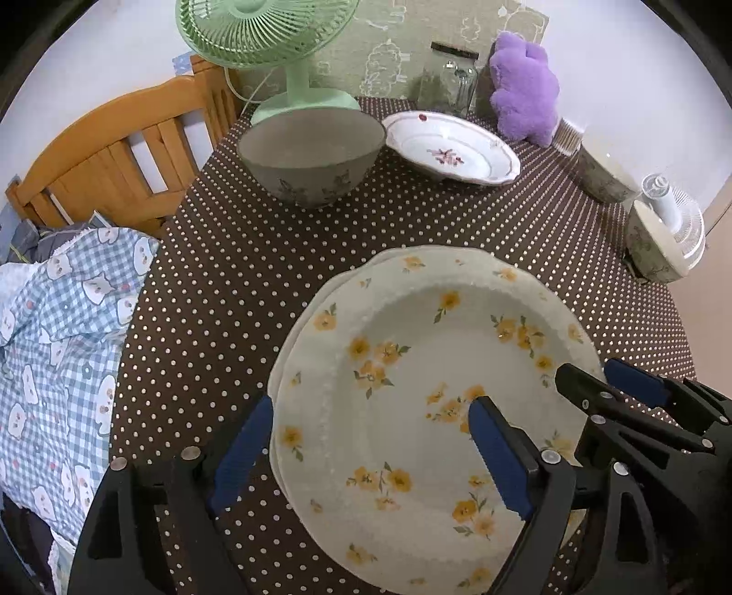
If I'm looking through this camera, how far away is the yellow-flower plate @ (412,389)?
It's about 15.6 cm away.
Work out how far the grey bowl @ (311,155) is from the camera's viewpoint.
Around 23.3 cm.
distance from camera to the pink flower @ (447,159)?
It's 28.7 cm away.
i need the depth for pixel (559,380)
Roughly 13.5 cm from the viewpoint.
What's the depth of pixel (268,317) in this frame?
Its depth is about 18.8 cm.
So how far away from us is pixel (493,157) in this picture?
Pixel (493,157) sits about 28.6 cm away.
